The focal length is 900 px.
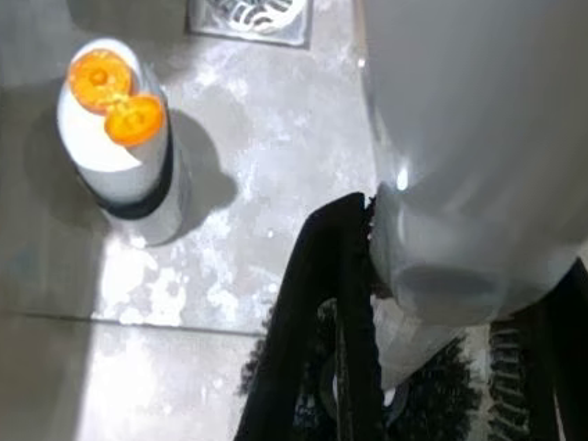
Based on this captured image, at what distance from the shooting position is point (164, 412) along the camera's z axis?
0.696 m

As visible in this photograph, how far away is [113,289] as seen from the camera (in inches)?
28.15

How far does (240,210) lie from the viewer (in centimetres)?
73.5

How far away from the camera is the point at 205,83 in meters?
0.757

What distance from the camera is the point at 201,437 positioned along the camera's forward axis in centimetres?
69.3

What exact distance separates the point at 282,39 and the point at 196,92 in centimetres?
8.6

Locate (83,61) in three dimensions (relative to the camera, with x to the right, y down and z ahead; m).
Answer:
(-0.109, -0.082, 0.478)

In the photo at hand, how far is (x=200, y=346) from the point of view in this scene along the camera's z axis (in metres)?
0.709

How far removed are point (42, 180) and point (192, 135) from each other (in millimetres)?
125

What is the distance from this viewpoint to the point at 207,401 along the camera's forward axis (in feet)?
2.297

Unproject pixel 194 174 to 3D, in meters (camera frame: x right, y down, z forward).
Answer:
(-0.080, -0.037, 0.740)

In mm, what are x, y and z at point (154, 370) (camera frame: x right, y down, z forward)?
(-109, 119, 703)

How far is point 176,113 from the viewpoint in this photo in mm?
751

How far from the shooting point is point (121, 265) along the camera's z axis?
72.0 cm
